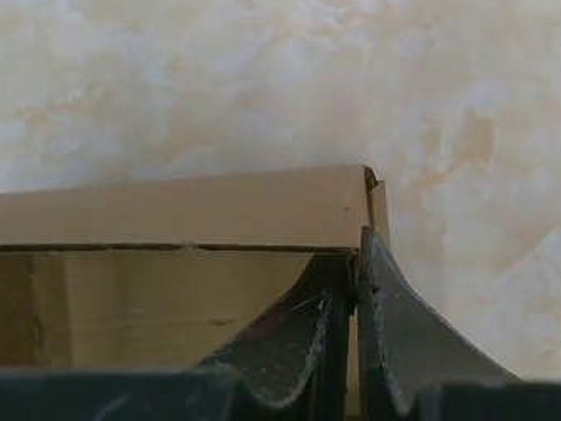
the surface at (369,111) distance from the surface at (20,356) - 15.6cm
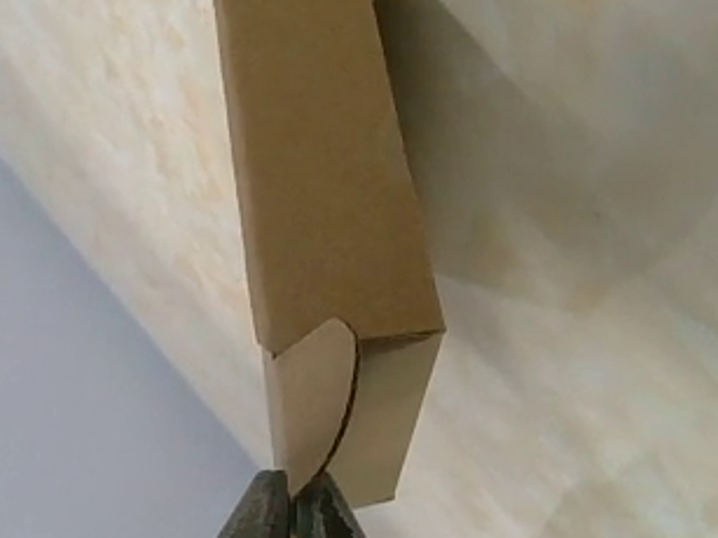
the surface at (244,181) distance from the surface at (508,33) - 5.0cm
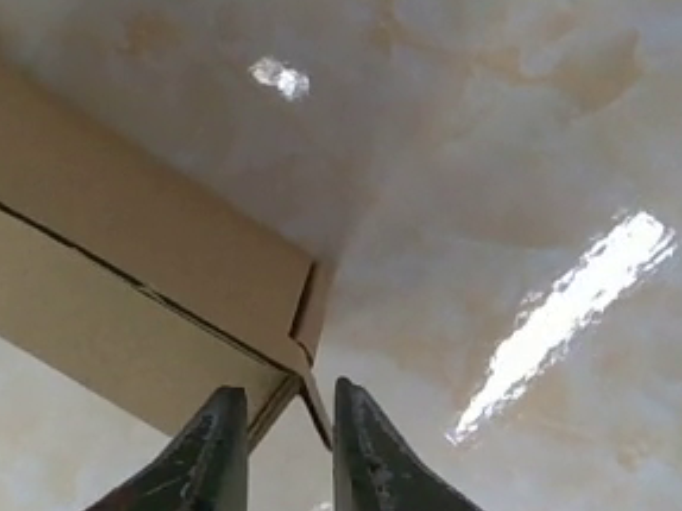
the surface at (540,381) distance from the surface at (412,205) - 5.7cm
